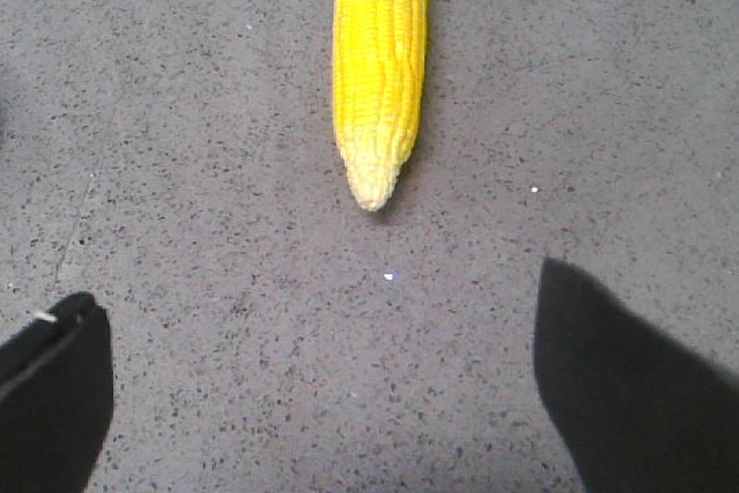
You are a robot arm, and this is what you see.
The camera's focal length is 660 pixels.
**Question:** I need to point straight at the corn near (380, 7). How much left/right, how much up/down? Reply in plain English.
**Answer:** The horizontal and vertical correction to target the corn is 1.1 inches right and 0.8 inches up.

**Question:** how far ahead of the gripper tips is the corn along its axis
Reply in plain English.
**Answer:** The remaining forward travel before the fingers are even with the corn is 9.9 inches.

